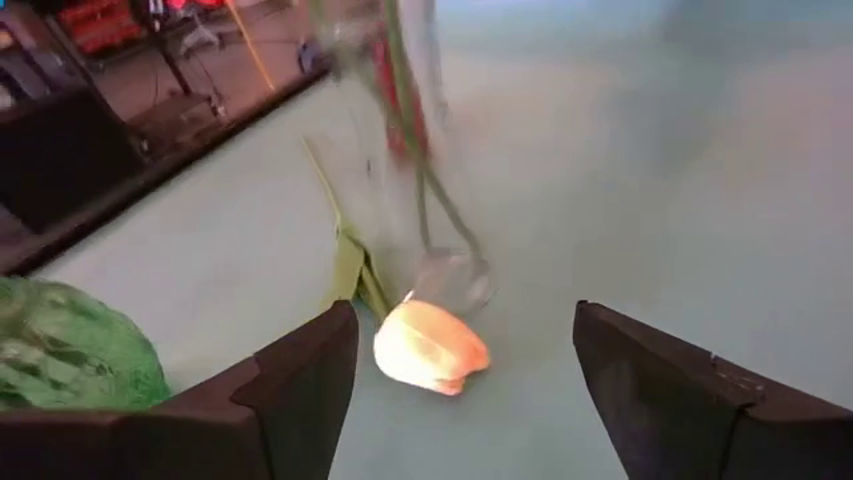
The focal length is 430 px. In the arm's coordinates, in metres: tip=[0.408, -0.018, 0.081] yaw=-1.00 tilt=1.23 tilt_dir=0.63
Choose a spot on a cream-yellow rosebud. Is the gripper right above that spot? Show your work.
Cream-yellow rosebud: pixel (429, 348)
Going straight down, the gripper lands at: (493, 465)
Error right in the image ~ -0.020 m
Error up in the image ~ 0.038 m
Image right, in the arm's axes = (cos(yaw), sin(yaw)) = (cos(-1.00), sin(-1.00)) = (0.540, -0.841)
Image up, in the arm's axes = (-sin(yaw), cos(yaw)) = (0.841, 0.540)
Move = error right * image right + error up * image up = -0.020 * (0.540, -0.841) + 0.038 * (0.841, 0.540) = (0.021, 0.037) m
Goal = tip + move = (0.408, -0.018) + (0.021, 0.037) = (0.429, 0.019) m
Length of the move = sqrt(0.021**2 + 0.037**2) = 0.043 m
Lined up (within 0.02 m)? 0.043 >= 0.02, so no
